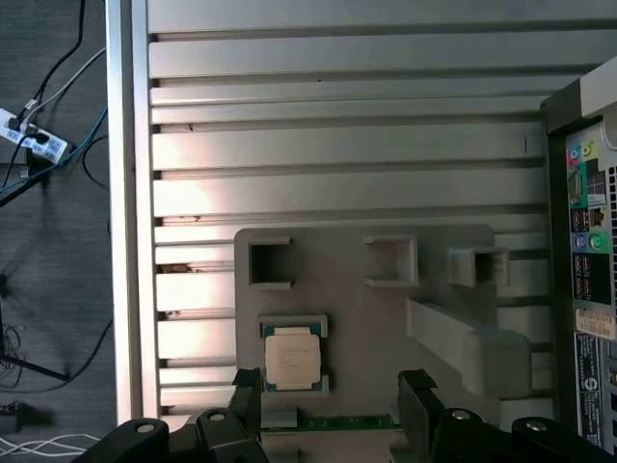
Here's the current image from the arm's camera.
> The slatted aluminium worktop @ (337, 135) or pixel (104, 95): which one is nearer the camera? Reply in plain English.
The slatted aluminium worktop @ (337, 135) is nearer.
> Pixel (602, 253) or pixel (204, 376): which one is nearer the camera? Reply in plain English.
Pixel (602, 253) is nearer.
> How far is pixel (411, 306) located from the slatted aluminium worktop @ (337, 135)? Give it in millimetres. Reply in plain English.
Close to 155 millimeters.
> Measure the straight-line distance from pixel (370, 368) to pixel (204, 376). Give it in millimetres. Reply in plain English.
I'd say 139 millimeters.
> What depth would a depth sensor at the camera report for pixel (411, 306)? Give it in millimetres. Reply in plain English.
Roughly 310 millimeters from the viewpoint.
> Pixel (602, 253) and pixel (104, 95): distance? Give it in millimetres. Reply in plain English.
Approximately 1296 millimeters.
